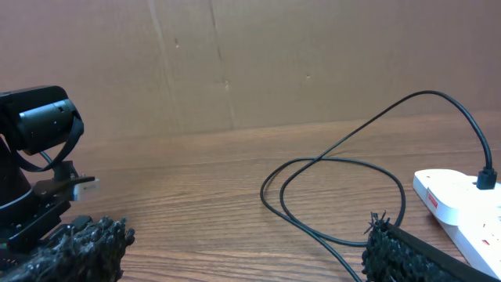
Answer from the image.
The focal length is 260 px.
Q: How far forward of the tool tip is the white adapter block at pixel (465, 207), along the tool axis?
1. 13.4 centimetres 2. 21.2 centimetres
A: 1. 13.4 centimetres
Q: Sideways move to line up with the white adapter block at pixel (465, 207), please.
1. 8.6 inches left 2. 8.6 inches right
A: 2. 8.6 inches right
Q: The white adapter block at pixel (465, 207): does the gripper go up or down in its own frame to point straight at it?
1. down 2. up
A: 1. down
